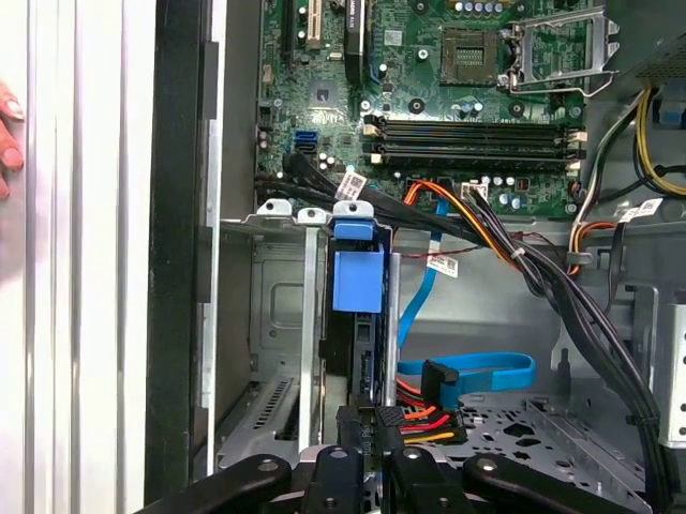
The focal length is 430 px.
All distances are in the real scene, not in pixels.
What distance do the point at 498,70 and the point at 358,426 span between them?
0.29 metres

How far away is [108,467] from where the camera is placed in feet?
1.17

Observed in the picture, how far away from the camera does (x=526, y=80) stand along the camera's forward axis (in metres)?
0.31

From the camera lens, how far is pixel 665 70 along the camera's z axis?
0.902 ft

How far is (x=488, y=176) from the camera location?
316 millimetres

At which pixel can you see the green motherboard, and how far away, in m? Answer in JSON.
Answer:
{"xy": [450, 107], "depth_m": 0.322}

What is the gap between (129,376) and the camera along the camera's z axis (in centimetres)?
35.4

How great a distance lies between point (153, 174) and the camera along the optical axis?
0.17 m

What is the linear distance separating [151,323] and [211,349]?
0.086 feet

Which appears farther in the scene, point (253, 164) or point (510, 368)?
point (253, 164)

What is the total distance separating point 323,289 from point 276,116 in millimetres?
187

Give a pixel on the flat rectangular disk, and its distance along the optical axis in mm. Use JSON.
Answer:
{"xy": [356, 283], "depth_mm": 186}

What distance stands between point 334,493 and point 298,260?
10.21 inches

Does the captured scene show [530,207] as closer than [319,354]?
No

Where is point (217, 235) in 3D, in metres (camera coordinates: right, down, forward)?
(-0.052, -0.012, 0.178)

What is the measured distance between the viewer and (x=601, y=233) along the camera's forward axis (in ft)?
0.91

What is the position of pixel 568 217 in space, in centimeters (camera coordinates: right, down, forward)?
(17.4, -3.5, 32.3)

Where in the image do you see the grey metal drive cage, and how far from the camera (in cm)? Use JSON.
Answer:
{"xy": [273, 322], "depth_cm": 34.4}

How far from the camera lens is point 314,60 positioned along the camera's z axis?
32.5 centimetres

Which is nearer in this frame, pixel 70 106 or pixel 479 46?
pixel 479 46

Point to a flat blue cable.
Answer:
(482, 373)
